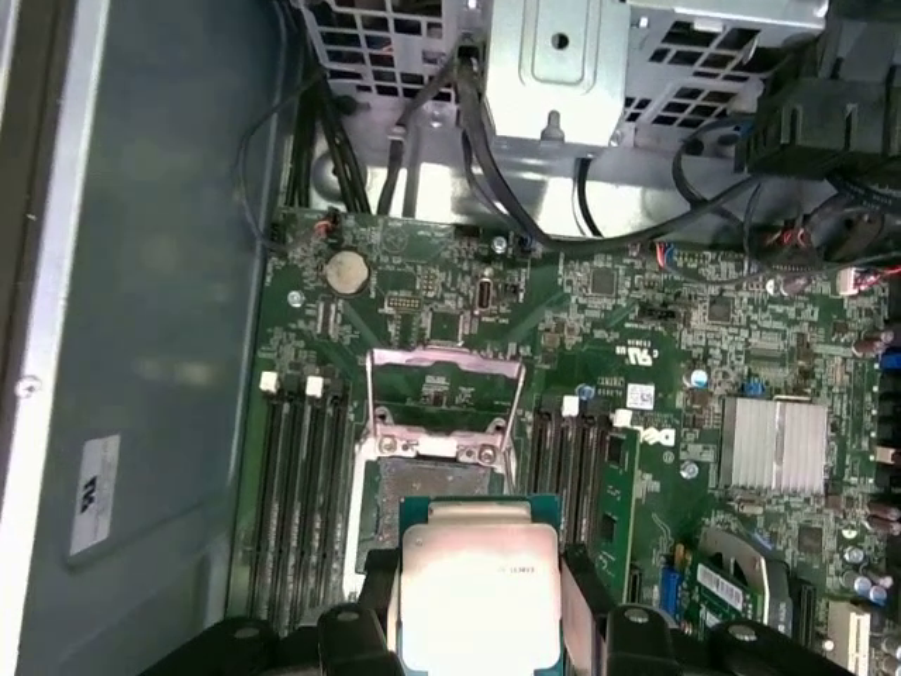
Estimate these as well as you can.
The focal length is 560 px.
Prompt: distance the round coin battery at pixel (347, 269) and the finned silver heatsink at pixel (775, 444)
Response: 8.4 inches

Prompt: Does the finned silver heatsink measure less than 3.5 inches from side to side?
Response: yes

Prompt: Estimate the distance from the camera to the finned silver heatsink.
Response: 10.1 inches

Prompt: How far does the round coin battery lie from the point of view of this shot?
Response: 10.3 inches

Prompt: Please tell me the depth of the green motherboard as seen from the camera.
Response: 10.6 inches

